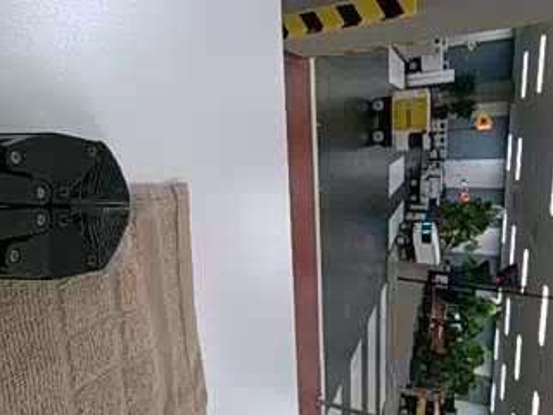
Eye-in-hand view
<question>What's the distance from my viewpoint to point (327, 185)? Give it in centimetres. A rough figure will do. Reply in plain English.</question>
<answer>Approximately 333 cm.</answer>
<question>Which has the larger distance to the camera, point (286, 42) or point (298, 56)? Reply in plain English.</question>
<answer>It's point (298, 56).</answer>
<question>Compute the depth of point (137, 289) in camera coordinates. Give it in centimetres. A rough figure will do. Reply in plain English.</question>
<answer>About 22 cm.</answer>
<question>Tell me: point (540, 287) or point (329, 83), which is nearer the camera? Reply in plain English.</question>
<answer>That's point (329, 83).</answer>
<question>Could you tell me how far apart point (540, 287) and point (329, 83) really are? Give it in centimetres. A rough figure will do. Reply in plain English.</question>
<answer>Looks like 740 cm.</answer>
